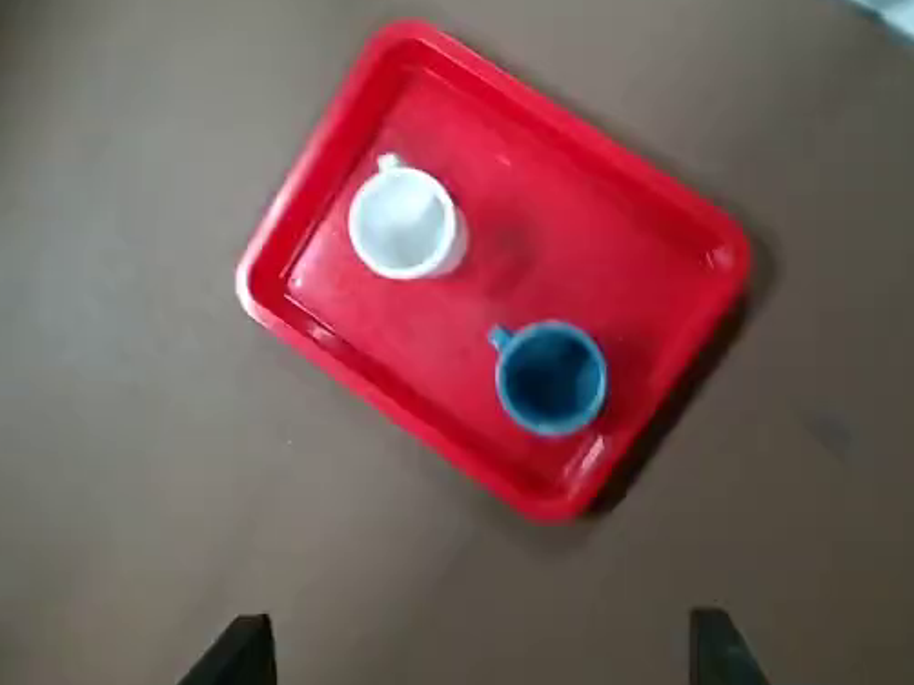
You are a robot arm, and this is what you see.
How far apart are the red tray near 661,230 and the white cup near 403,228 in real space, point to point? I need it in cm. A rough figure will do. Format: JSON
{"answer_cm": 19}
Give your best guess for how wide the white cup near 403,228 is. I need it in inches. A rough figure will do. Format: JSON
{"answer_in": 4}
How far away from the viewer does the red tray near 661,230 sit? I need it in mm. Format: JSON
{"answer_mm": 534}
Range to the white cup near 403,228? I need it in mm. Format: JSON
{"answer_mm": 508}
